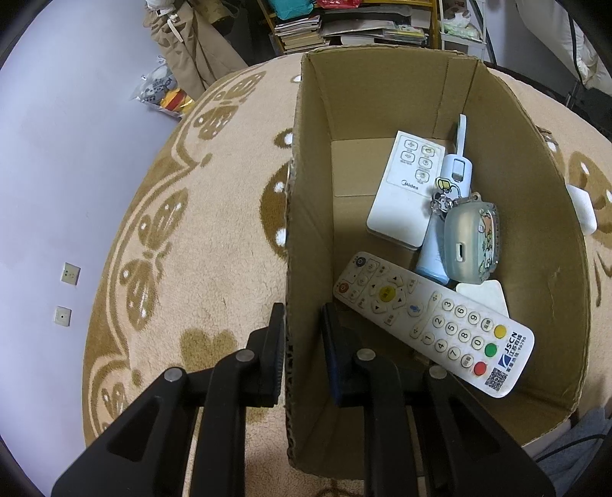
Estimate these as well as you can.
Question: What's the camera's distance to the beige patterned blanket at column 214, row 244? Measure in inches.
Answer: 9 in.

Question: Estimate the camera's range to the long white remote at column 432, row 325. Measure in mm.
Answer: 119 mm.

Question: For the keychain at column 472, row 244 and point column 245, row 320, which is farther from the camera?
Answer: Point column 245, row 320.

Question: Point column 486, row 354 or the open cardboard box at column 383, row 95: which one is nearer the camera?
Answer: Point column 486, row 354.

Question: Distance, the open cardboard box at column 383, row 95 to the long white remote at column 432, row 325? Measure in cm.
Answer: 18 cm.

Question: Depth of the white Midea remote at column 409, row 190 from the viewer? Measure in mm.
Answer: 175 mm.

